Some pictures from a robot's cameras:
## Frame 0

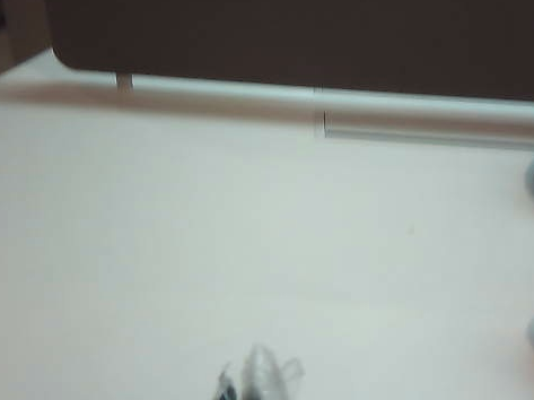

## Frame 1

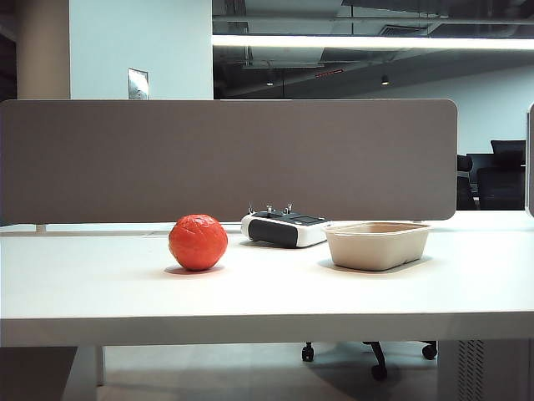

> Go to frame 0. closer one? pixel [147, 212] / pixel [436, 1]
Pixel [147, 212]
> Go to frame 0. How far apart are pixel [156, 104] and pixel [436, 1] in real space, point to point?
~41.6 centimeters
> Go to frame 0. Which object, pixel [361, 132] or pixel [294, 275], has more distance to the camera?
Pixel [361, 132]
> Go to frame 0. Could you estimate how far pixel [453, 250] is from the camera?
~45.2 centimeters
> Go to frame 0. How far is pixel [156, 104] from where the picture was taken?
~75.7 centimeters
